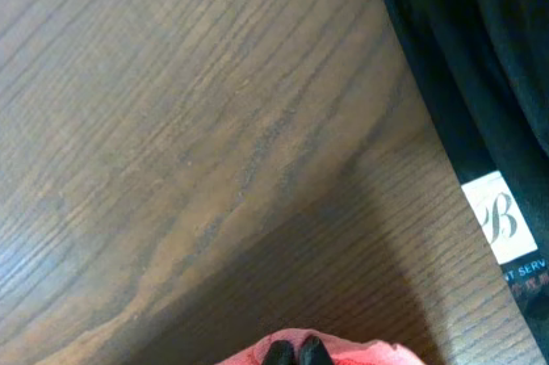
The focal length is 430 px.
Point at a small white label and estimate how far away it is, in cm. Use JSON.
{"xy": [489, 196], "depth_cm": 17.9}
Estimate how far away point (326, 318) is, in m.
0.21
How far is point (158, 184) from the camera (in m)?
0.25
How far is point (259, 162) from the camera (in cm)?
22.5
